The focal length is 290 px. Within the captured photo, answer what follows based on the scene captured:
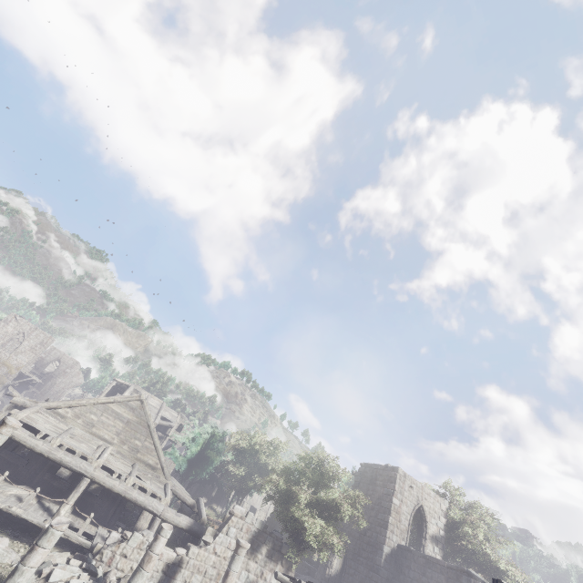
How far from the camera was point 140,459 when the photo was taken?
57.6 ft

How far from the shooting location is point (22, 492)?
13.9 meters

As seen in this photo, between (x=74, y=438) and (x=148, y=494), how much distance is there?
4958 millimetres

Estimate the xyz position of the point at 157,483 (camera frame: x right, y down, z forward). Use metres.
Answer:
(-7.86, 11.21, 17.05)

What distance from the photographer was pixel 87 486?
1561 cm

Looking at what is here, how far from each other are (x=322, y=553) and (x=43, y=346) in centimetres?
4345

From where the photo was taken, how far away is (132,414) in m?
18.2

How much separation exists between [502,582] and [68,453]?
751 inches

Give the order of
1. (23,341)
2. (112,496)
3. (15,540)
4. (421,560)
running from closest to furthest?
(15,540) → (112,496) → (421,560) → (23,341)

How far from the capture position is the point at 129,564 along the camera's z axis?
1238 centimetres

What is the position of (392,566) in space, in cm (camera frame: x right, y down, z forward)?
(677, 1846, 1959)

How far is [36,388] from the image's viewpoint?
53.2 meters

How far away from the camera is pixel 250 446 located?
2792 cm

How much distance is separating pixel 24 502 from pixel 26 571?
16.6ft

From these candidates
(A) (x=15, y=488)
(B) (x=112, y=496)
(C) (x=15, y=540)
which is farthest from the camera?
(B) (x=112, y=496)

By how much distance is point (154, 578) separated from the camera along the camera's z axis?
497 inches

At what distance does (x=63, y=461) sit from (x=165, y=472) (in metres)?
5.73

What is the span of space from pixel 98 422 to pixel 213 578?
33.9ft

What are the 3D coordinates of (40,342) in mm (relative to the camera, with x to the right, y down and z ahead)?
(-34222, 6894, 39750)

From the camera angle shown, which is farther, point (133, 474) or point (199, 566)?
point (133, 474)

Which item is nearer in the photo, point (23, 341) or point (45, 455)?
point (45, 455)

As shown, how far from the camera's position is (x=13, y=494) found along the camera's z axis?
13625 mm

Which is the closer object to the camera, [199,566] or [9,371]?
[199,566]
